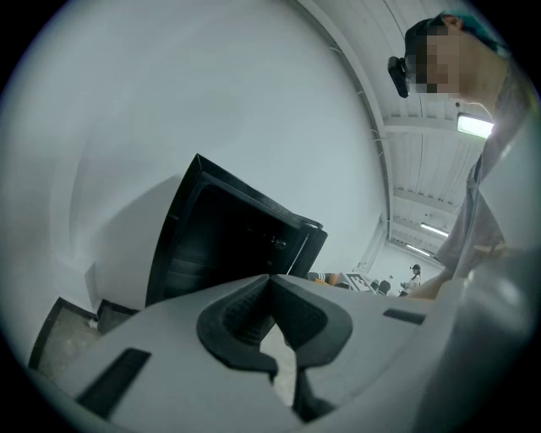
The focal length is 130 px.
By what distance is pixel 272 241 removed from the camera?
0.422 m

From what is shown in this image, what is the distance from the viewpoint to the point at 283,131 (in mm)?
667

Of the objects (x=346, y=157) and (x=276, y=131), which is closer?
(x=276, y=131)

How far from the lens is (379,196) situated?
2.075m

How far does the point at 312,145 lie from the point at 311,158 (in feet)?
0.321

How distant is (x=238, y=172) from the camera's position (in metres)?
0.613

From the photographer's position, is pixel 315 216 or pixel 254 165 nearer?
pixel 254 165

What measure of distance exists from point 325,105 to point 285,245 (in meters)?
1.107

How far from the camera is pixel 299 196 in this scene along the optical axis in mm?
882

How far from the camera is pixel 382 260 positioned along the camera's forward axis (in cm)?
367.7

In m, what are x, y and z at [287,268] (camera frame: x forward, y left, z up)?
(0.398, -0.058, -0.173)

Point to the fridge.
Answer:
[228,245]

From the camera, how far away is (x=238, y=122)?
1.736 ft

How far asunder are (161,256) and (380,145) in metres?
2.572

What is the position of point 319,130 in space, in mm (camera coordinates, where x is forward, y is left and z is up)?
(810, -369, 634)

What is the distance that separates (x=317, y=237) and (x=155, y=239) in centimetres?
68.8

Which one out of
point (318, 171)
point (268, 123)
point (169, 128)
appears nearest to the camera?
point (169, 128)

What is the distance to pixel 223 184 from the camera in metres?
0.218
